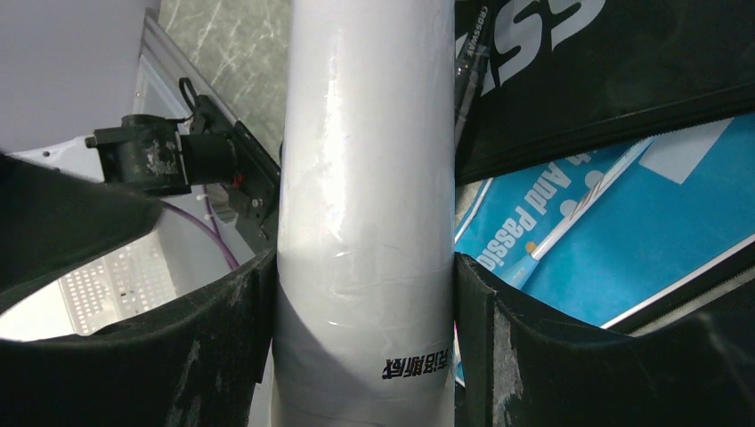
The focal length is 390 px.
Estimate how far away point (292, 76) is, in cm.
13.1
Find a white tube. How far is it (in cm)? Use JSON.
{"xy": [365, 231], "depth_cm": 11.3}
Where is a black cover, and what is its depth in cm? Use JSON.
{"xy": [645, 71], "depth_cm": 20.6}
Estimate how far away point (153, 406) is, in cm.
6.2
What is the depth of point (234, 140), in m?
0.483
